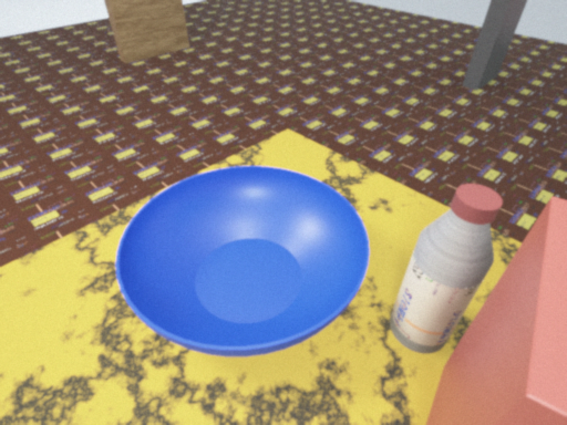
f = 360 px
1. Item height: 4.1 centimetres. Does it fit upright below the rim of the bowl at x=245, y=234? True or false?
true
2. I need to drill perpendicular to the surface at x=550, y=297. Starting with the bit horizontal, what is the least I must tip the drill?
90°
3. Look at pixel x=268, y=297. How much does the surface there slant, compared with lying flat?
0°
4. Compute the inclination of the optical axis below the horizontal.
41°
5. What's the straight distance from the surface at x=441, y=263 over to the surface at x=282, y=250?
20.1 centimetres
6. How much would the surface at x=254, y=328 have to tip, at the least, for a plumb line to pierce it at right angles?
28°
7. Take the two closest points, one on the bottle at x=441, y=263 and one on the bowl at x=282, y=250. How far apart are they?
3.4 centimetres
